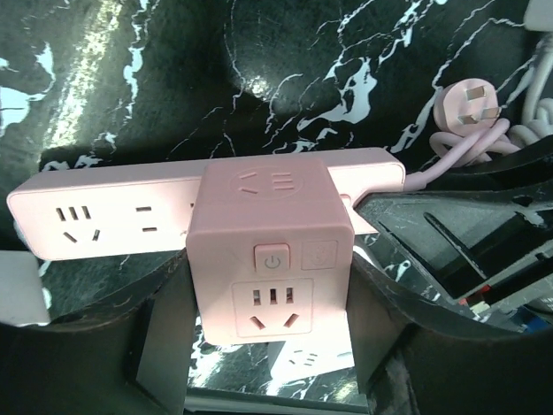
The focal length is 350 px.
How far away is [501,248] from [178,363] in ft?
0.562

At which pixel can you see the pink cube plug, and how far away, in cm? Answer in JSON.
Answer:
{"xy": [272, 260], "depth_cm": 12.1}

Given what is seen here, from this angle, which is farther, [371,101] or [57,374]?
[371,101]

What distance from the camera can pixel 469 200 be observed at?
175 mm

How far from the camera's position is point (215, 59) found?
0.611ft

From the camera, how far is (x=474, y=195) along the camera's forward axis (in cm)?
17.8

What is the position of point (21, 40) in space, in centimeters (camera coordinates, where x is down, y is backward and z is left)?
(-7.8, -16.1, 11.9)

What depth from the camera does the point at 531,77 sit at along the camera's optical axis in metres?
0.242

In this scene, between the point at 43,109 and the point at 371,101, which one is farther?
the point at 371,101

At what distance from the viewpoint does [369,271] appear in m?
0.115

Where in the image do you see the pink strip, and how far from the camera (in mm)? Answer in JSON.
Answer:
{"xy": [103, 216], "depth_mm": 178}

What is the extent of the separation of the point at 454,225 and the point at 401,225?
27 mm

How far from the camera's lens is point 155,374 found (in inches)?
3.44

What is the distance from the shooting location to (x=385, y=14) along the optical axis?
0.643 feet

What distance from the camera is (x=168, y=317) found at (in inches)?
3.86

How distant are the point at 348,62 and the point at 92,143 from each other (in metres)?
0.155

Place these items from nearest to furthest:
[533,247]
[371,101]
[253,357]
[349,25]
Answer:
1. [533,247]
2. [349,25]
3. [371,101]
4. [253,357]

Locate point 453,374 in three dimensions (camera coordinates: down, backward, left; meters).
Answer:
(0.030, -0.060, -0.031)

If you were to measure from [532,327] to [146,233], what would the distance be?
0.465 m
